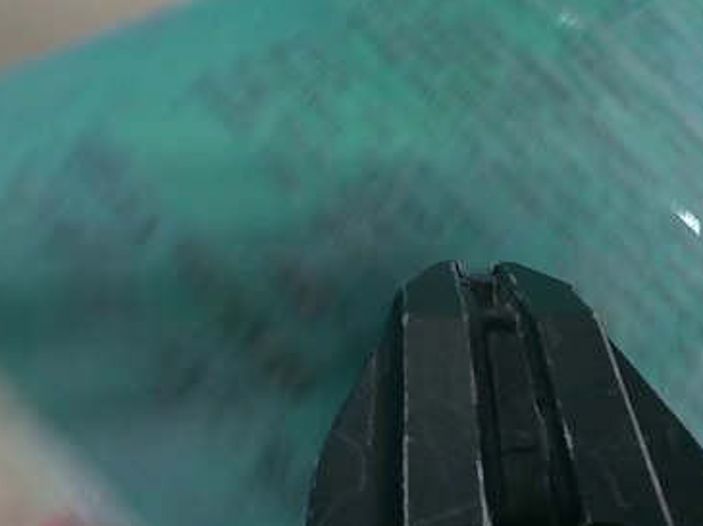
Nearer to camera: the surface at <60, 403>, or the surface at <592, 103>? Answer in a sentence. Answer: Comparing how far the surface at <60, 403> and the surface at <592, 103> are from the camera, the nearer is the surface at <60, 403>.
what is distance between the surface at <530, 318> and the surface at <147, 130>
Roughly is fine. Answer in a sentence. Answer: The distance from the surface at <530, 318> to the surface at <147, 130> is 58 millimetres.
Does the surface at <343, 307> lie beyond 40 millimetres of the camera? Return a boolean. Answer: True
